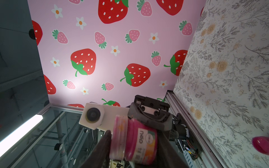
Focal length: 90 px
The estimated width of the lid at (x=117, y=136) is 11 mm.
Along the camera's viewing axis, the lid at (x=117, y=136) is 73 mm out.
